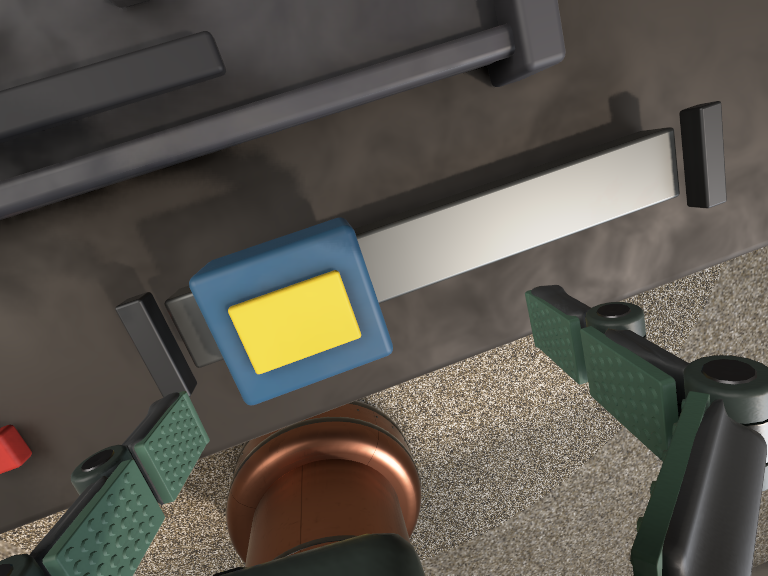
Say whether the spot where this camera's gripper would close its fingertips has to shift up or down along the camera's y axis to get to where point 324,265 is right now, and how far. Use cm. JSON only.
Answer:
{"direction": "up", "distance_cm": 4.4}

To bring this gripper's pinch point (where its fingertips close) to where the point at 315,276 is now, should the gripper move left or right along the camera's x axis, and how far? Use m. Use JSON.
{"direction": "left", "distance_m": 0.028}

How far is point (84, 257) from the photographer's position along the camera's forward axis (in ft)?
0.904

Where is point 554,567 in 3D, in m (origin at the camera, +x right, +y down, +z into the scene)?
(0.627, 1.029, 1.547)

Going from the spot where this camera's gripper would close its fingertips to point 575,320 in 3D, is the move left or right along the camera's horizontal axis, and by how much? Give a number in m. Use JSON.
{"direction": "right", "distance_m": 0.069}

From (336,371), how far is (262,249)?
0.260ft

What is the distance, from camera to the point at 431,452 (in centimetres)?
132.4

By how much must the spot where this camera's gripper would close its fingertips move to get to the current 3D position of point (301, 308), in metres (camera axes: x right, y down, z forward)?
(-0.035, -0.021, 0.050)

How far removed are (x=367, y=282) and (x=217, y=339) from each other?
0.085m

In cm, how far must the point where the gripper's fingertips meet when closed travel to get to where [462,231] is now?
14.6

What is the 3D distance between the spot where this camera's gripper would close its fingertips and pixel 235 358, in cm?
9.1

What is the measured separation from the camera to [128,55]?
205mm

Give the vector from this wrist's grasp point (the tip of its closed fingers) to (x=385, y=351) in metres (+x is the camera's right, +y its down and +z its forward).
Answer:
(0.009, 0.004, 0.071)

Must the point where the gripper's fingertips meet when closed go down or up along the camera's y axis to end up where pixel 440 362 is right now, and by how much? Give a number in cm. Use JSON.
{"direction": "down", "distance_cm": 2.9}

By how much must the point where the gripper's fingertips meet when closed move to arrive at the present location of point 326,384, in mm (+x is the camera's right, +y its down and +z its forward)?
(-37, 44, 159)

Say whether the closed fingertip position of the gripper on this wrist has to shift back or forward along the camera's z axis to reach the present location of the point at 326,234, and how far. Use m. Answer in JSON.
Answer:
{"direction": "forward", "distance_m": 0.050}

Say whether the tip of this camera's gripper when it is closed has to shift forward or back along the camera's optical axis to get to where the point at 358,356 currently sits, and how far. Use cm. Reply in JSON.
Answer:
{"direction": "forward", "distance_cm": 6.9}

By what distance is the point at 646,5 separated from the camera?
0.296m

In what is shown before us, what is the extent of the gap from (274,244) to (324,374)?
3.07 inches

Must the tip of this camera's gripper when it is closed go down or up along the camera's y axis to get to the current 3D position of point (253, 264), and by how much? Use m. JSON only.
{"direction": "up", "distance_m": 0.044}
